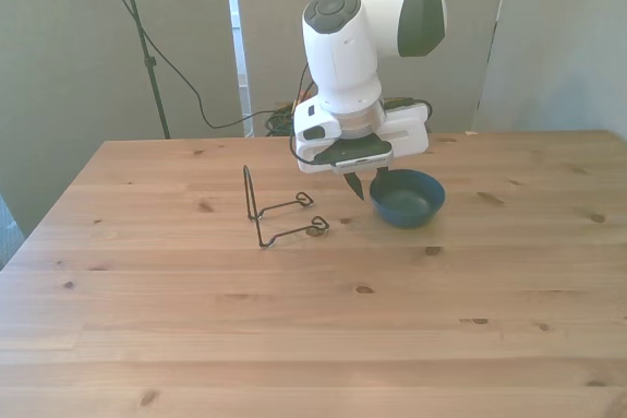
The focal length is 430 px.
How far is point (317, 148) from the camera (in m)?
0.644
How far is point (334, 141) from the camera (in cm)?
63.3
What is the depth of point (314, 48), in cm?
50.8
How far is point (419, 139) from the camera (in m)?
0.625
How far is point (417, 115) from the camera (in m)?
0.604
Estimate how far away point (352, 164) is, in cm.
67.3
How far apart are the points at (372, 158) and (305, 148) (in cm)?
10.4
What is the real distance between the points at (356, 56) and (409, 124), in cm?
15.2
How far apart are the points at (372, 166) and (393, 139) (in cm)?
6.7
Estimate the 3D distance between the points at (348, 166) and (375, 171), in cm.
4.6
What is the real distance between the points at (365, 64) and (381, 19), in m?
0.077
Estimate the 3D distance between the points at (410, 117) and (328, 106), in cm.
12.2
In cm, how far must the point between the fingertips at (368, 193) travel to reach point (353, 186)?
4.4
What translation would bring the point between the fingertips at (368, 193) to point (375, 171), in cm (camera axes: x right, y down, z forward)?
0.3, -3.8, -5.5
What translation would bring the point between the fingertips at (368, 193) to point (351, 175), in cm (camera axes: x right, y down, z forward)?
-3.5, -3.3, -4.9
